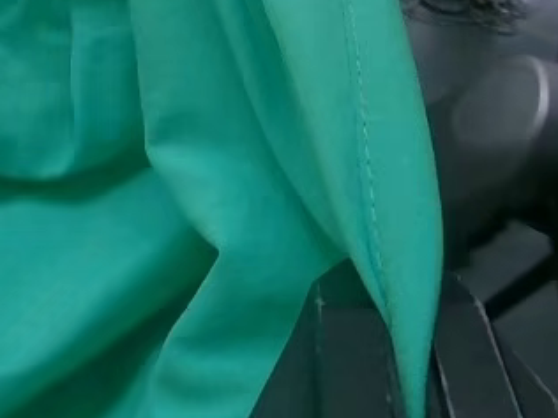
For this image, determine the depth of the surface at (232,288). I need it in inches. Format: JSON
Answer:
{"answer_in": 4.0}
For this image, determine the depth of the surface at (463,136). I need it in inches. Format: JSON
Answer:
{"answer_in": 17.1}
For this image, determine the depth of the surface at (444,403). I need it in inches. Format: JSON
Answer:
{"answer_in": 2.6}
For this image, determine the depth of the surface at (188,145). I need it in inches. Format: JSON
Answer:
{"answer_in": 4.5}
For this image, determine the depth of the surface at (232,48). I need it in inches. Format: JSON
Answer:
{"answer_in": 4.2}
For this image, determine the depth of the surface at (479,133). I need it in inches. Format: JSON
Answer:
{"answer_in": 16.6}
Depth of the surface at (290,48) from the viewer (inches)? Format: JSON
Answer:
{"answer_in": 3.5}
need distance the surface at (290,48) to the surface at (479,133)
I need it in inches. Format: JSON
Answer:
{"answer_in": 14.0}
